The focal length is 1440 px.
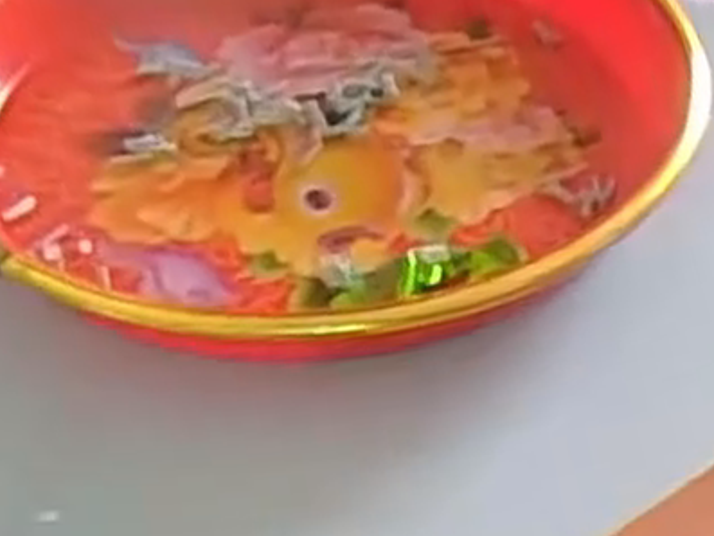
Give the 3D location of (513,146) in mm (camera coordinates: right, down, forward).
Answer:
(46, -36, 422)

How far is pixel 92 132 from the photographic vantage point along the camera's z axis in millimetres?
430

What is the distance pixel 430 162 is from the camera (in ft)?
1.371

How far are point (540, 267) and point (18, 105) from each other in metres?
0.176

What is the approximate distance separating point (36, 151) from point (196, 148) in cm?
4.6

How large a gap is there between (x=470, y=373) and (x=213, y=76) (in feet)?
0.447

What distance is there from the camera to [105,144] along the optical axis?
1.391ft

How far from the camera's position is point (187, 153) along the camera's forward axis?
0.420m

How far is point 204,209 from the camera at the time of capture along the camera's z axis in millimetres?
401

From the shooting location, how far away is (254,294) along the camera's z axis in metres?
0.374

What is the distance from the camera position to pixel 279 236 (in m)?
0.392

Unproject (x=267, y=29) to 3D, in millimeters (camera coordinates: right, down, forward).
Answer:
(-29, -77, 473)

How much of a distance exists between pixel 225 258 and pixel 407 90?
9.0cm

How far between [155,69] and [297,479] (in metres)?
0.166

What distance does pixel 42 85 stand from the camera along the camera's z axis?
0.445m

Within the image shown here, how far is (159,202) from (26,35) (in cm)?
7.9

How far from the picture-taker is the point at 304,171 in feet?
1.352

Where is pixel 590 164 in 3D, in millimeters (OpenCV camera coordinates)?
(67, -30, 413)
